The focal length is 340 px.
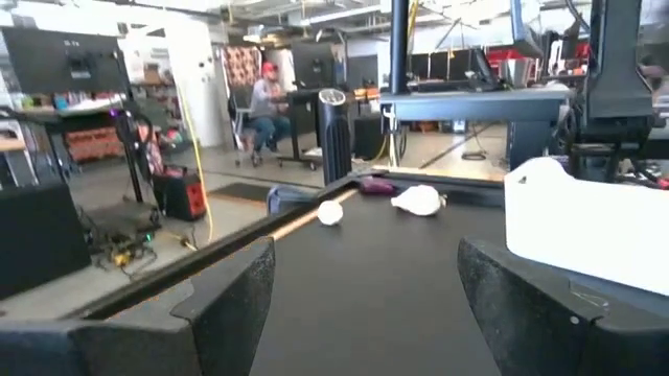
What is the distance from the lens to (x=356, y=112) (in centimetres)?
387.3

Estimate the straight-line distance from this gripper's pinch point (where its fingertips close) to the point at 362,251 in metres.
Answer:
0.297

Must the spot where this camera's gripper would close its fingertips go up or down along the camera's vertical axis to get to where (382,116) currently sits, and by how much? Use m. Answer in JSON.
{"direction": "up", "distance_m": 0.235}

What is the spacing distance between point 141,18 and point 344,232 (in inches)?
213.51

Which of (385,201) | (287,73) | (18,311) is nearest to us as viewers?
(385,201)

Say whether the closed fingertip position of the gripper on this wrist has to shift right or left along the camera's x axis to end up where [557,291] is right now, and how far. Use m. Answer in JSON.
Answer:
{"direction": "right", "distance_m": 0.034}

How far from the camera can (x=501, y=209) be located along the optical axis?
485 mm

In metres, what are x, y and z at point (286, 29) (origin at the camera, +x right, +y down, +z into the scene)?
(-0.749, -2.388, 4.989)

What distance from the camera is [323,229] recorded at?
1.534ft

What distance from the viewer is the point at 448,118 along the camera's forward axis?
0.862 meters

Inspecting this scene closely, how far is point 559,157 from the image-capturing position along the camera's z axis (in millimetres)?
473

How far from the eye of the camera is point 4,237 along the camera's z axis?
1.809 m

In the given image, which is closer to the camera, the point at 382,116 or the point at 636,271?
the point at 636,271

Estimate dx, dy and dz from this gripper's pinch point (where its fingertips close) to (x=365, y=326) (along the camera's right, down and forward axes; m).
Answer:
(0.013, 0.093, 0.169)

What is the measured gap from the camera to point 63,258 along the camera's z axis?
2.033 meters

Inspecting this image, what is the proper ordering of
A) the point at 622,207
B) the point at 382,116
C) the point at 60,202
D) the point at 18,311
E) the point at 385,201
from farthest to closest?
the point at 60,202 > the point at 18,311 > the point at 382,116 > the point at 385,201 > the point at 622,207

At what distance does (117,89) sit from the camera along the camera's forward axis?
2.505m

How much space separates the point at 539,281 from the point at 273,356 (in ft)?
0.752

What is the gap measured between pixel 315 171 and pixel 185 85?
8.471 feet

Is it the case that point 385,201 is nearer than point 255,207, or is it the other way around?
point 385,201

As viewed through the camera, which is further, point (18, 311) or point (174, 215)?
point (174, 215)

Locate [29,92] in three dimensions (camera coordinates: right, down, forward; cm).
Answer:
(-195.9, -62.8, 213.3)

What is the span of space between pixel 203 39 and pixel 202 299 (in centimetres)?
578.1

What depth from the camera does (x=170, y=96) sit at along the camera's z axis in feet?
16.120

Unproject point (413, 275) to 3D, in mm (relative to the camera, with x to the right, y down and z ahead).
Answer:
(77, 86, 345)

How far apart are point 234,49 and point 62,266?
12.908ft

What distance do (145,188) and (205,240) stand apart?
1215 millimetres
